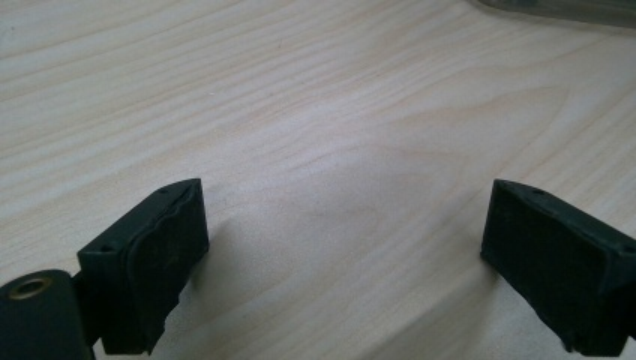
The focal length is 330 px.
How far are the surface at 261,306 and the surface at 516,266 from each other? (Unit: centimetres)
About 6.7 centimetres.
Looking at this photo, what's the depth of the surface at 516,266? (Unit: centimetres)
About 7.3 centimetres.
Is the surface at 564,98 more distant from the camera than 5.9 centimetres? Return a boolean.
True
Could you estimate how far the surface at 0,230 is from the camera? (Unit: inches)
About 4.1 inches.
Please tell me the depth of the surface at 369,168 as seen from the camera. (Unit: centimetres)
About 11.6 centimetres.
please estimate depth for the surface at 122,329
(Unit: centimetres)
About 6.2 centimetres.
